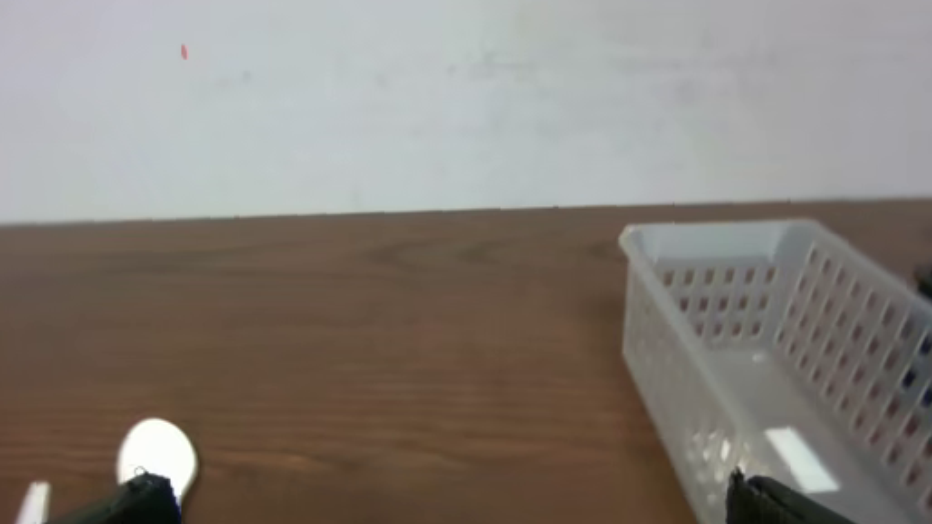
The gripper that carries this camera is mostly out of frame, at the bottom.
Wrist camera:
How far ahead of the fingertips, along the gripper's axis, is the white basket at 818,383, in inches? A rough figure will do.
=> Approximately 9 inches.
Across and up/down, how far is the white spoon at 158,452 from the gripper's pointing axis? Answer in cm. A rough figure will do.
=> Move 16 centimetres left and 15 centimetres down.
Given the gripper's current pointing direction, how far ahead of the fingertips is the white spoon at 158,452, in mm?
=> 182 millimetres more.
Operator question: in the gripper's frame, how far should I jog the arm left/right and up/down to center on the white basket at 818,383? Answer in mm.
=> Go 226 millimetres right and 129 millimetres down.
